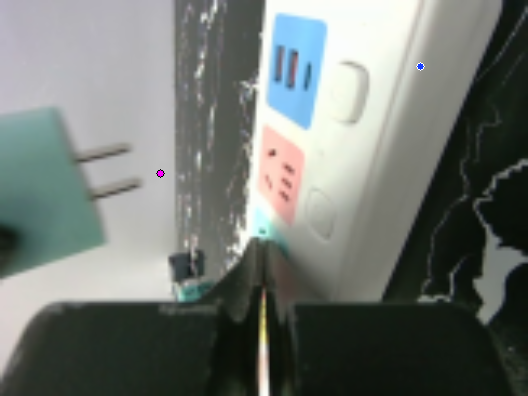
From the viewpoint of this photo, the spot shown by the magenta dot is 55.0 centimeters away.
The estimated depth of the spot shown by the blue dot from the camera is 7.6 centimeters.
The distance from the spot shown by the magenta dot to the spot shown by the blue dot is 52.2 centimeters.
